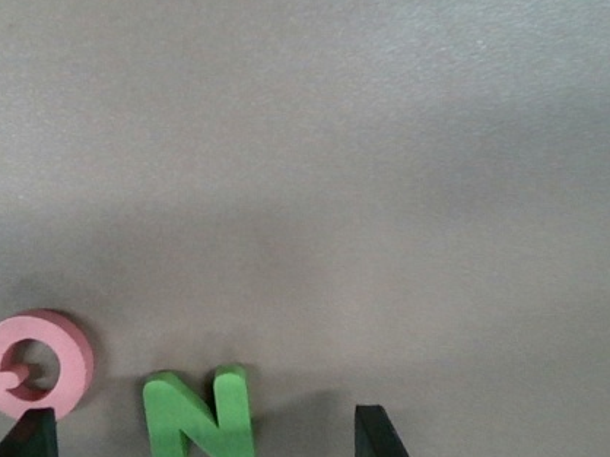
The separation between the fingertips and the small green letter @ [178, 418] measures 0.008 meters.
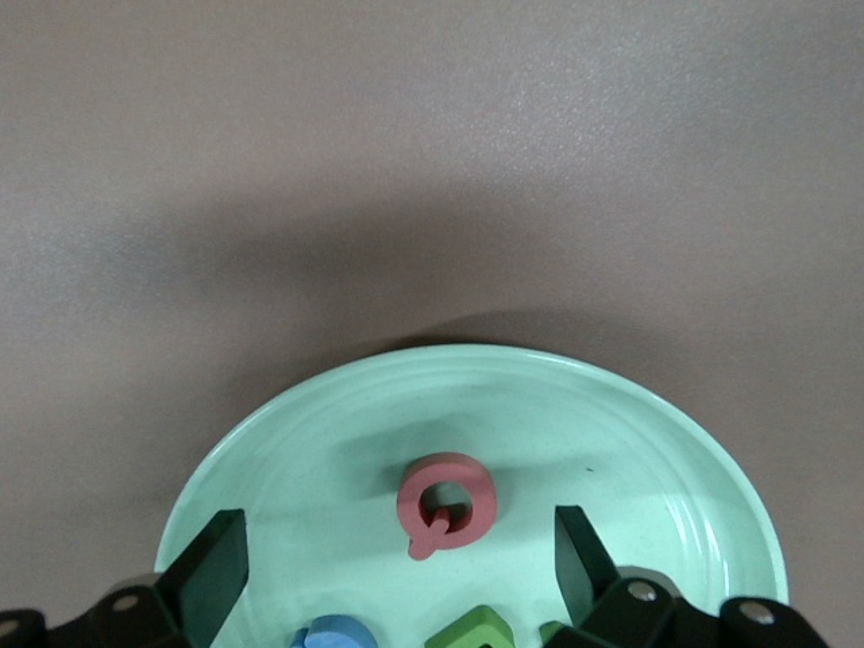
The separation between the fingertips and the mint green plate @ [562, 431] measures 0.058 meters.
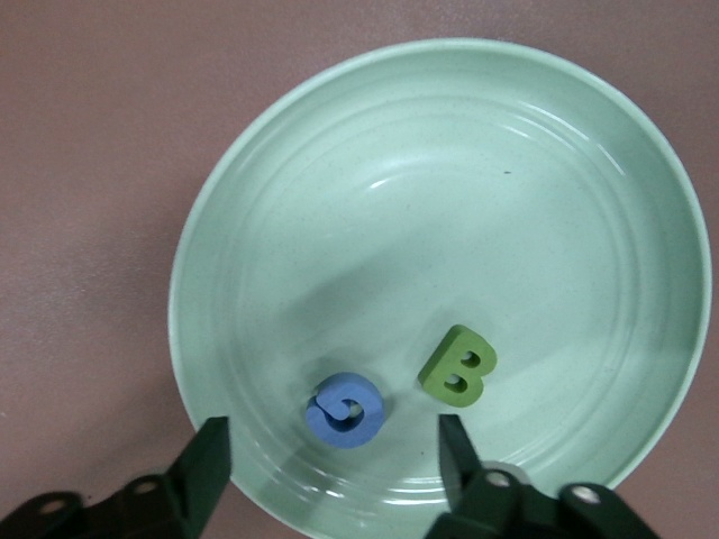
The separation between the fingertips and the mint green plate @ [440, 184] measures 0.102 meters.
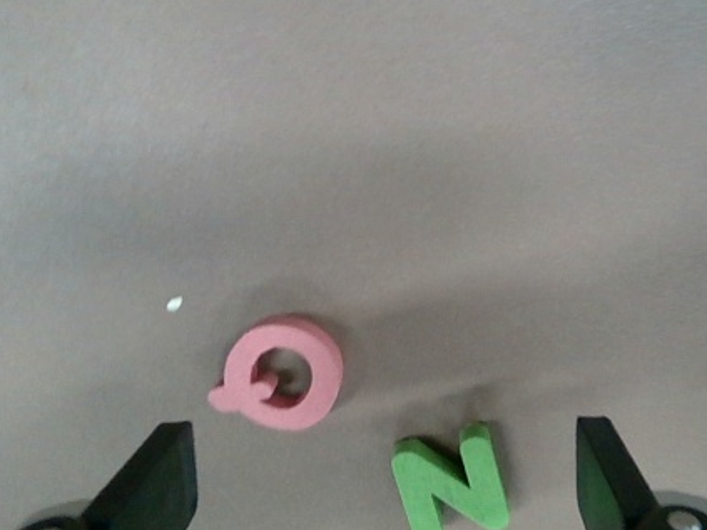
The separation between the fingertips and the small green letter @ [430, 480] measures 0.034 meters.
